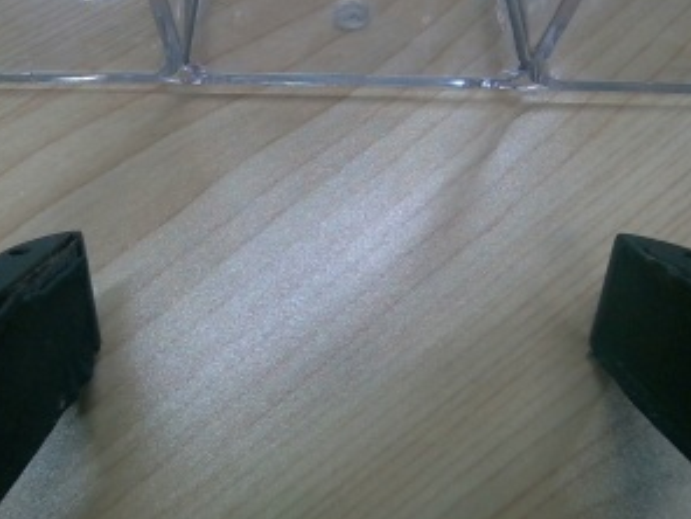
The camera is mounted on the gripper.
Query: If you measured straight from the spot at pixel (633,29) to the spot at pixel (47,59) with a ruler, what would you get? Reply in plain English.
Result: roughly 14.7 cm
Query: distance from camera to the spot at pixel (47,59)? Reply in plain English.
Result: Looks like 11.8 cm.
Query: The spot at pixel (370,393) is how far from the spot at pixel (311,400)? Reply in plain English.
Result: I get 1.1 cm.
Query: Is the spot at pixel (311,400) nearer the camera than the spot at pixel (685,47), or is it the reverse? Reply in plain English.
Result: The spot at pixel (311,400) sits closer.
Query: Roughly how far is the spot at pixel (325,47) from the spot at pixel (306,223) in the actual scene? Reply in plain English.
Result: 4.9 cm or so.
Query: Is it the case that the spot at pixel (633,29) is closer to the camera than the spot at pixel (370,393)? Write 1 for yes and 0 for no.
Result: 0
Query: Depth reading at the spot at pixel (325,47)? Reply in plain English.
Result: Depth: 12.5 cm.
